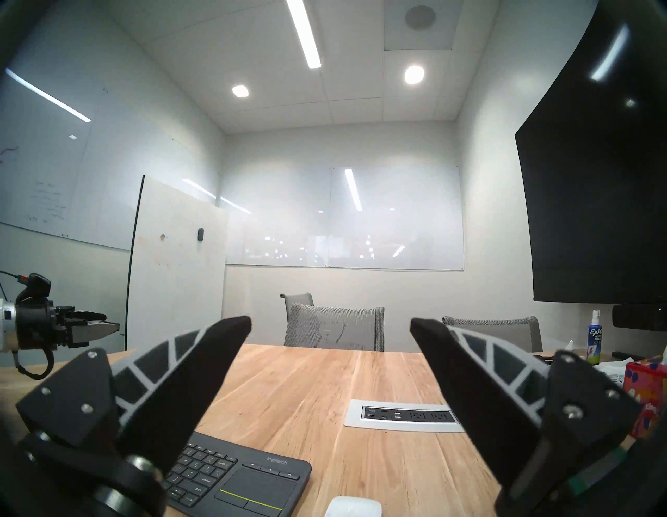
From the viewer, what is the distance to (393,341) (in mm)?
2716

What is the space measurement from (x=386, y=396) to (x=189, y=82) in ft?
11.047

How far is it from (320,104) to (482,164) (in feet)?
6.216

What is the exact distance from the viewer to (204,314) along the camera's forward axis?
2.684 m

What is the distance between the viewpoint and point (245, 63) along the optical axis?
2261 millimetres

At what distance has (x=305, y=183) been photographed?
3205 mm

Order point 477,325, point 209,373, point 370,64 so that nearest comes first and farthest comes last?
point 209,373 → point 477,325 → point 370,64

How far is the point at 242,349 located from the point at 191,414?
39.17 inches

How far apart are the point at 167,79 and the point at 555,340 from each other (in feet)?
12.752

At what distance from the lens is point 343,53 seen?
6.961 feet

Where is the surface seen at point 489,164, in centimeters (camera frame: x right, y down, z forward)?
(136.2, -75.5, 200.7)

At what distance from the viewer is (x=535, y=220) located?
117.9 centimetres

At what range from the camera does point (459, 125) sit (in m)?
2.706

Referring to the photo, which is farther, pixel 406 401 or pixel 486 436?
pixel 406 401

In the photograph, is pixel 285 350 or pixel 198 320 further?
pixel 198 320

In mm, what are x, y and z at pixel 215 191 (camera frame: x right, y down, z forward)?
(-1529, -824, 3288)

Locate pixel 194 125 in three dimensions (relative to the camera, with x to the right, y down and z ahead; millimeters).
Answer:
(-1615, -1528, 2814)

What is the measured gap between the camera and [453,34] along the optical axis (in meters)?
1.770

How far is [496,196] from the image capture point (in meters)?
1.906

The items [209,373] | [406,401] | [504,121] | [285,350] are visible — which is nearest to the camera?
[209,373]

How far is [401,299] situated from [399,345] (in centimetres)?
50.3

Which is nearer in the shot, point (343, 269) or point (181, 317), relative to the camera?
point (181, 317)

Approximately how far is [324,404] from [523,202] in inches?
68.85
